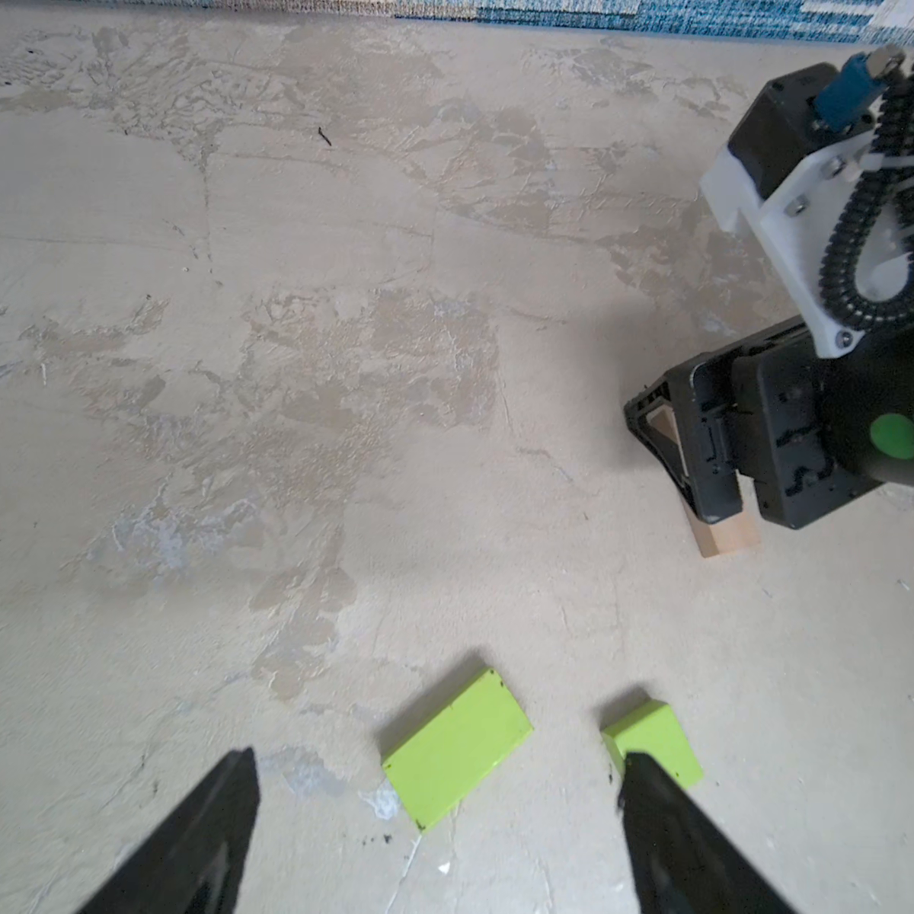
How far from the camera would you say the small lime-green cube at (648,731) is in cm? Number only.
Answer: 22.4
Distance between end-effector fingertips and the lime-green block at (480,728) in cm? Number only.
Answer: 14.1
Is the small lime-green cube at (648,731) to the gripper's left or to its right?
Answer: right
